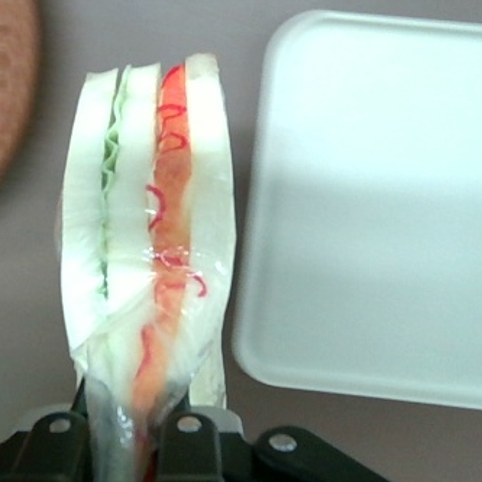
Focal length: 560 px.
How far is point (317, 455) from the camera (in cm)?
10.5
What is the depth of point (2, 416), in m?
0.455
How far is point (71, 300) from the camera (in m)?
0.144
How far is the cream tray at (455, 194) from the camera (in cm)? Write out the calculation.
Actual size ≈ 27.2 cm
Edges: (435, 404), (467, 25)
Apparent size = √((467 − 435)² + (404 − 25)²) = 380 px
Distance from the camera = focal length × actual size ÷ apparent size = 560 × 27.2 ÷ 380 = 40.1 cm
